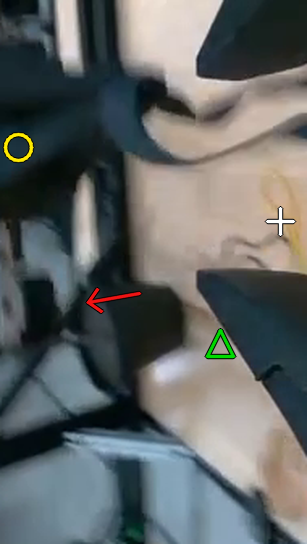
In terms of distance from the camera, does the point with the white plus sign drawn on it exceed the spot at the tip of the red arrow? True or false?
false
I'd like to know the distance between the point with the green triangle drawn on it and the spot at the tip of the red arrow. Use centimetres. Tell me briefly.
My estimate is 15.2 centimeters.
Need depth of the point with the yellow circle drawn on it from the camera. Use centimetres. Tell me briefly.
I'd estimate 17.8 centimeters.
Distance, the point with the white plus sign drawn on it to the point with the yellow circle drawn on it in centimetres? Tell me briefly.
Somewhere around 29.5 centimeters.
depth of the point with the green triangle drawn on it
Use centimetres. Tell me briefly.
54.0 centimeters, roughly.
